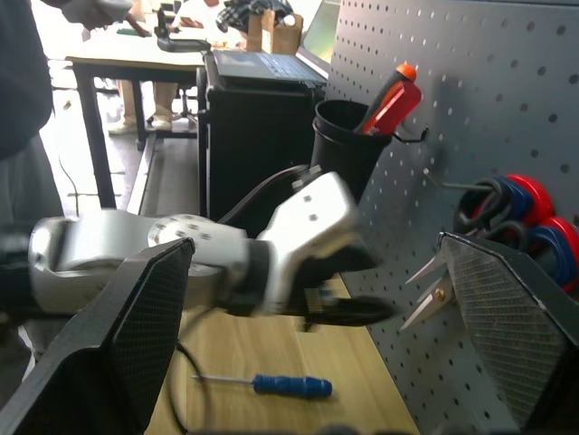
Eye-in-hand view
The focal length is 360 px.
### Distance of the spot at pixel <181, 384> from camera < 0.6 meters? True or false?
true

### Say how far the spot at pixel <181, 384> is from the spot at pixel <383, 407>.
22.6 centimeters

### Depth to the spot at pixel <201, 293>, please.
23.7 centimeters

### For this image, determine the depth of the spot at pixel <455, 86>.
32.1 centimeters

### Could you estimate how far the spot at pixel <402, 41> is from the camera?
40.9 centimeters

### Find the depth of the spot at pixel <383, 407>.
39.4 centimeters

